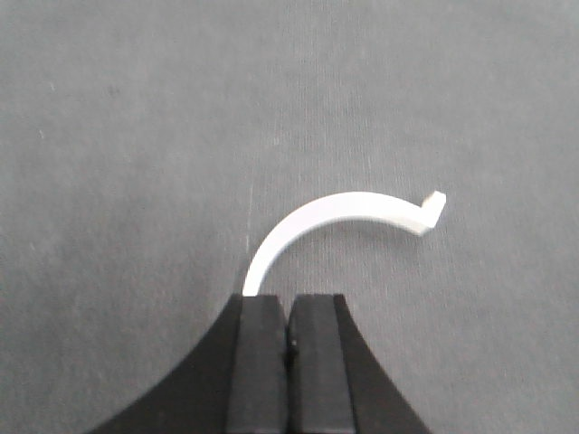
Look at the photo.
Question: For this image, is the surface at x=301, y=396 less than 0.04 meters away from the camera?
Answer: no

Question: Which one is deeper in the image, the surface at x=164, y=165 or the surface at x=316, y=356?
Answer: the surface at x=164, y=165

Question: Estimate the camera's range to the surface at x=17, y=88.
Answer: approx. 0.334 meters

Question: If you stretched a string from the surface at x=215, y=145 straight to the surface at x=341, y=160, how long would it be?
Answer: approx. 0.093 meters

